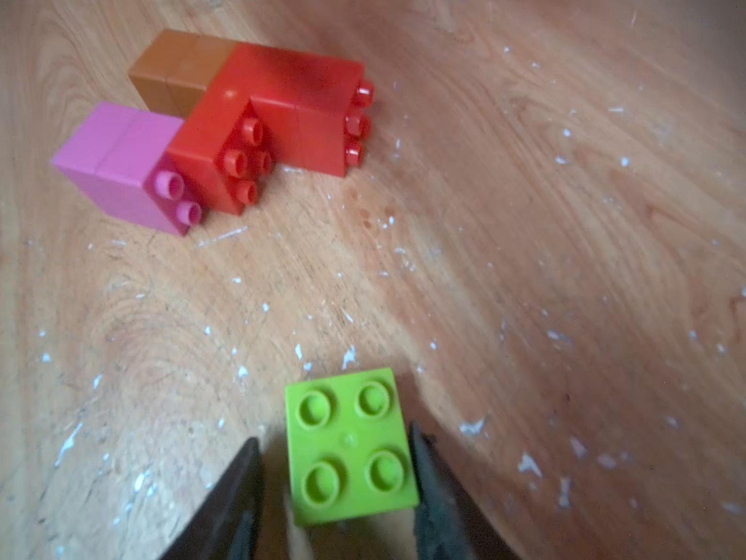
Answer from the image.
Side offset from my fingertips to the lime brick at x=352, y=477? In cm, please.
0.4 centimeters to the right
